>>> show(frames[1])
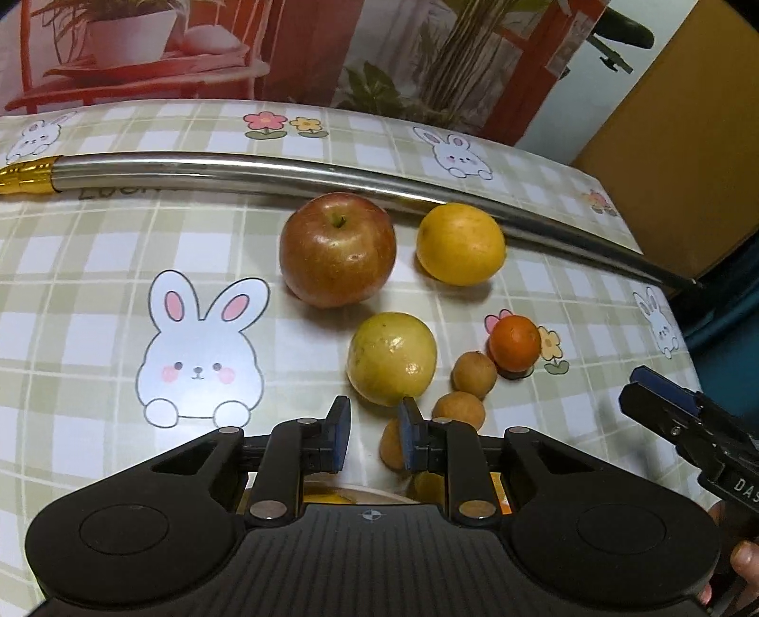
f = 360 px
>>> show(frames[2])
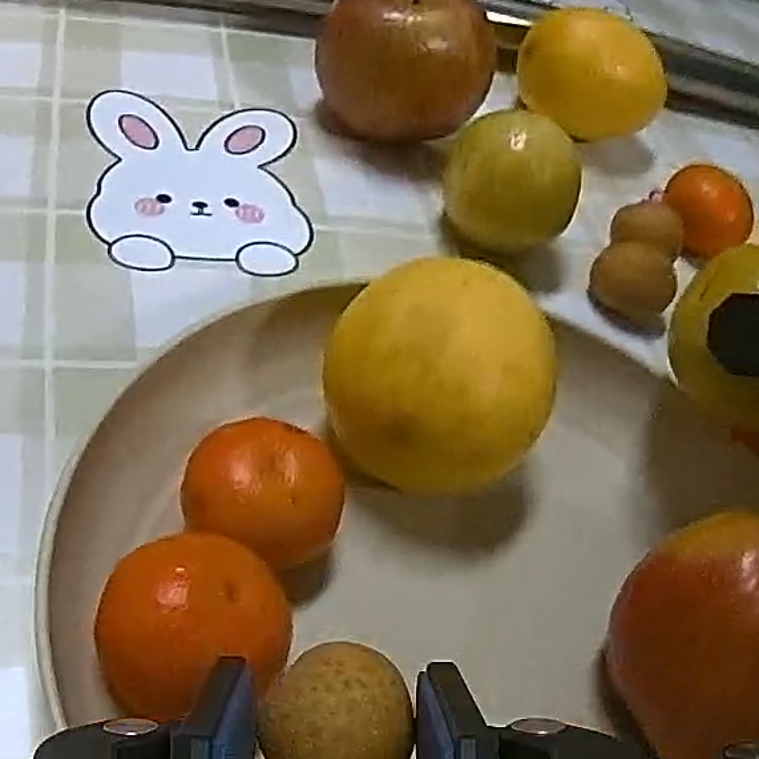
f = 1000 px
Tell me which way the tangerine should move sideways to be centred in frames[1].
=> left
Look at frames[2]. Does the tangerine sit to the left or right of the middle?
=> left
